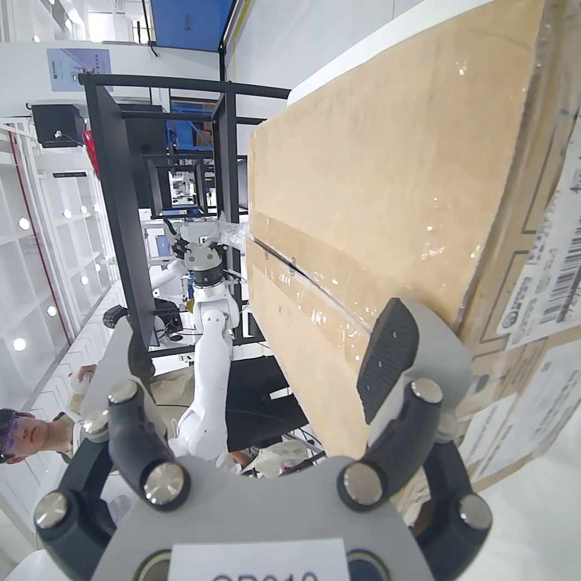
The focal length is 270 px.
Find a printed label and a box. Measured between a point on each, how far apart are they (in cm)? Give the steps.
Printed label: pixel (300, 559), depth ≈ 4.6 cm
Box: pixel (491, 204), depth ≈ 7.3 cm
Gap in the image plane ≈ 9.3 cm
Depth gap = 7.3 − 4.6 = 2.7 cm
Straight-line distance = √(gap in the image plane² + depth gap²) = √(9.3² + 2.7²) = 9.7 cm
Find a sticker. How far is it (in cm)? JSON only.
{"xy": [569, 368], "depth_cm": 12.8}
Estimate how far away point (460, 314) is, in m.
0.088
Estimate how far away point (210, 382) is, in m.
0.593
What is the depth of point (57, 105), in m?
2.799
